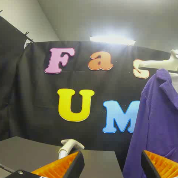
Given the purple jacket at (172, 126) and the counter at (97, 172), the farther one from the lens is the purple jacket.
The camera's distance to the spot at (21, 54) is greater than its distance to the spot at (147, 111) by 71.2 cm.
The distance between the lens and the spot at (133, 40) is 256.9 cm.
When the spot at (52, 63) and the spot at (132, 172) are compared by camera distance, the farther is the spot at (52, 63).
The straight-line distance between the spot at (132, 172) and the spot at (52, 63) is 115.0 cm.
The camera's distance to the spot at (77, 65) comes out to 112.9 cm.
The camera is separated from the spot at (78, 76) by 109.2 cm.
